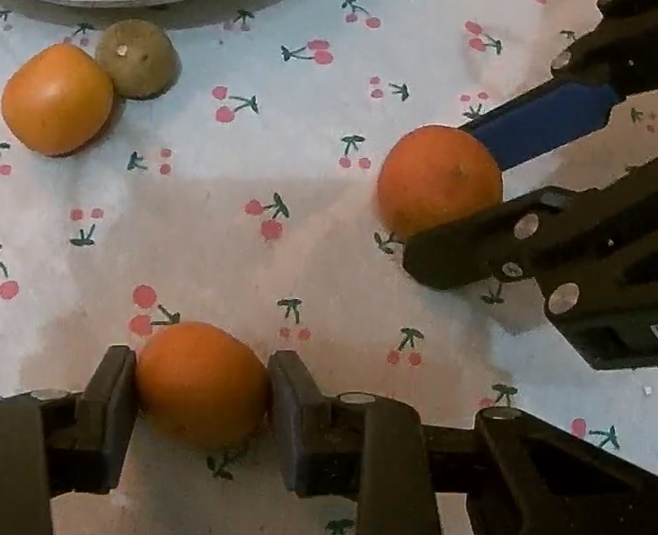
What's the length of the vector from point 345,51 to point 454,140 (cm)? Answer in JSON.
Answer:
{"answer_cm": 6.8}
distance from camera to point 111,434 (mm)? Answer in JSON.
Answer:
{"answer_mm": 112}
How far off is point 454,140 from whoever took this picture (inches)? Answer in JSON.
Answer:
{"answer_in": 7.2}
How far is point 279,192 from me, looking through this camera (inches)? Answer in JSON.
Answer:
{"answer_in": 7.9}
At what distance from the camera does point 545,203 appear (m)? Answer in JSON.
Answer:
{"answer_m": 0.147}
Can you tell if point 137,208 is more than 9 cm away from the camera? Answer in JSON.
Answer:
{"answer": true}
